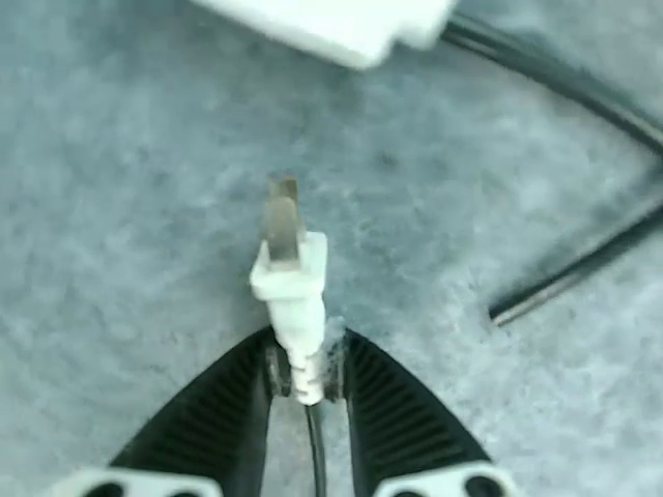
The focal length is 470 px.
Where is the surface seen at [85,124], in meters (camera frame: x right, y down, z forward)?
(-0.057, -0.028, 0.104)

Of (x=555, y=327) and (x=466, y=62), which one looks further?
(x=555, y=327)

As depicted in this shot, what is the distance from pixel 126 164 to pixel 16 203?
2.8 centimetres

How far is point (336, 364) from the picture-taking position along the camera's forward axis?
0.118 metres

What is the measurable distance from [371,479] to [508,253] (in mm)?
64

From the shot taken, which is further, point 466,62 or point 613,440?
point 613,440

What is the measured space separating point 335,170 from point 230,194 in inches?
1.00

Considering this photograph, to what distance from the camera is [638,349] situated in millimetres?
125

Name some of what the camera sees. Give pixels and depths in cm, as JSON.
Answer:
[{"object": "plug", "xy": [291, 295], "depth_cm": 9.4}]

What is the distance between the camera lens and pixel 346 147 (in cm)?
10.7

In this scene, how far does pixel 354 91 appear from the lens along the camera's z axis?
102mm

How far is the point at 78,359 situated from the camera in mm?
125

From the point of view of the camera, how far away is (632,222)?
0.113 metres

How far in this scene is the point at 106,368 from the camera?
126 mm

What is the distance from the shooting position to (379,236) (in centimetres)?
11.4

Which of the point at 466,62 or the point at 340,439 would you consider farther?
the point at 340,439

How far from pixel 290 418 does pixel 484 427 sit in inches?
2.18

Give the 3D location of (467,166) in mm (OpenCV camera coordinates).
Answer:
(29, -19, 108)
